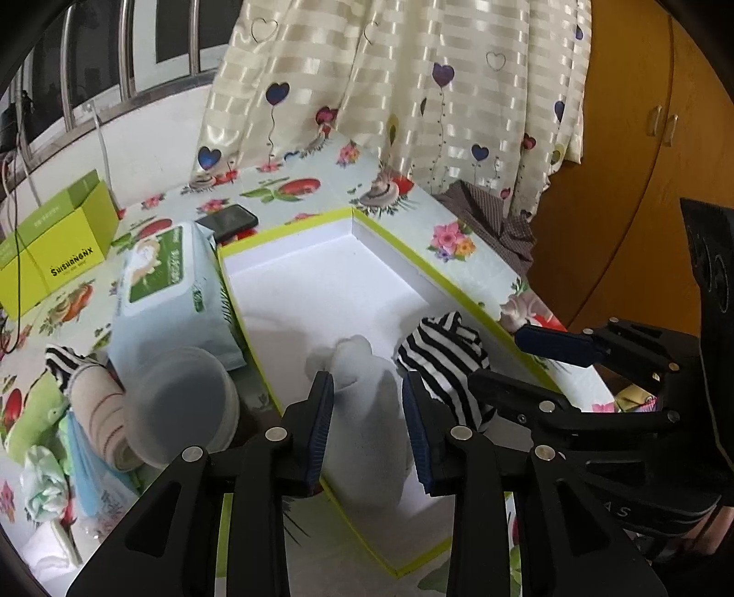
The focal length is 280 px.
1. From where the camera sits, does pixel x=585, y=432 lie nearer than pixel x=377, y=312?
Yep.
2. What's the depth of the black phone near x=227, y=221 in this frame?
About 32.2 centimeters.
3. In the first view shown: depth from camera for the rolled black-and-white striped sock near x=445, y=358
About 16.8 centimeters.
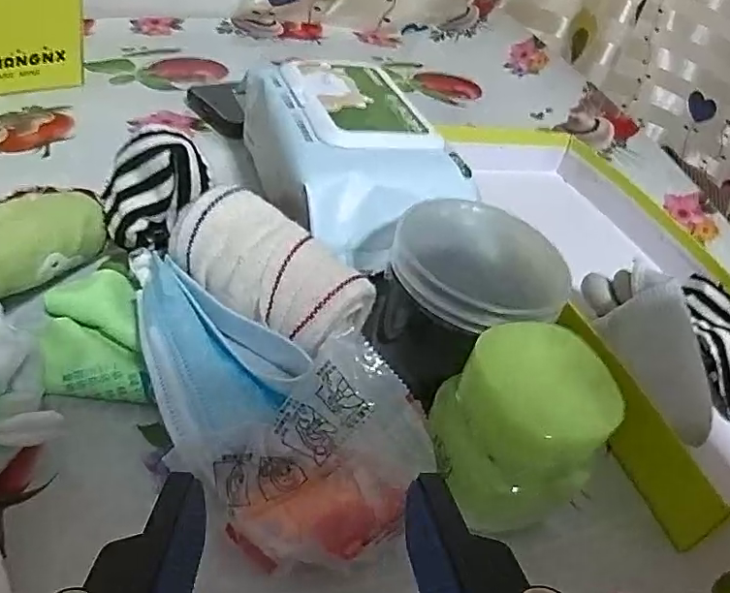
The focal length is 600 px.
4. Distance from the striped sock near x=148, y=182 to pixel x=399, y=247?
About 9.8 centimeters.
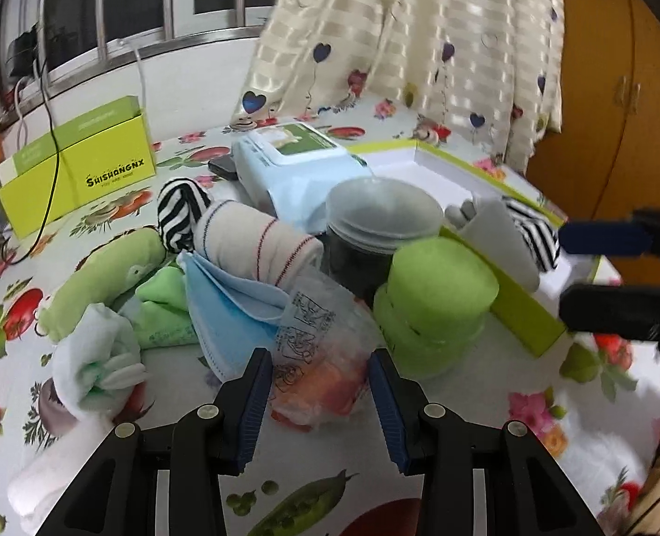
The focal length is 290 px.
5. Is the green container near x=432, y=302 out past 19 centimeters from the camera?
Nope.
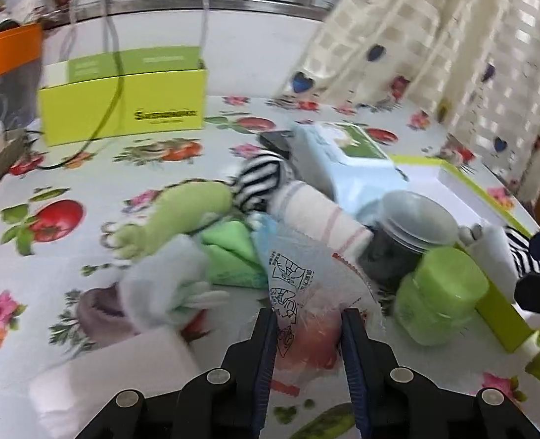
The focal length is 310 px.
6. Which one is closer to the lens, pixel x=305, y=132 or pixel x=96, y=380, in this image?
Pixel x=96, y=380.
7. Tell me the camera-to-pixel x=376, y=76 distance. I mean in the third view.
About 54.2 centimeters.
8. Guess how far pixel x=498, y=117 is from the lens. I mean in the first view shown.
About 52.3 centimeters.
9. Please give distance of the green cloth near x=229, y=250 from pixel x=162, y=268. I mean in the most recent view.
About 7.8 centimeters.
